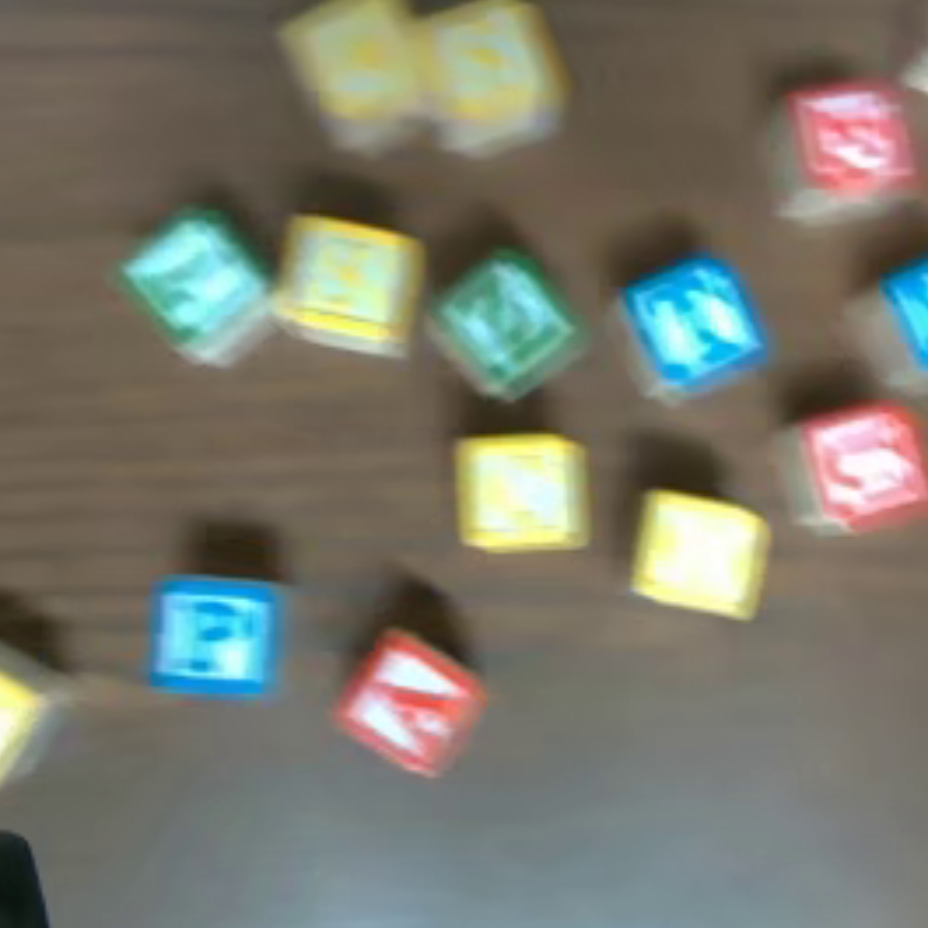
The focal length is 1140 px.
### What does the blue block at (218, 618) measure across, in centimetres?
3.4 cm or so.

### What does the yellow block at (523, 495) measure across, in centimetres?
3.5 cm or so.

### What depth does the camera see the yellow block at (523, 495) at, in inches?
Estimated at 12.7 in.

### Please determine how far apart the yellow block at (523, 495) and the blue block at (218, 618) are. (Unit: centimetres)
My estimate is 9.0 cm.

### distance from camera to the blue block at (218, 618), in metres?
The camera is 0.311 m from the blue block at (218, 618).

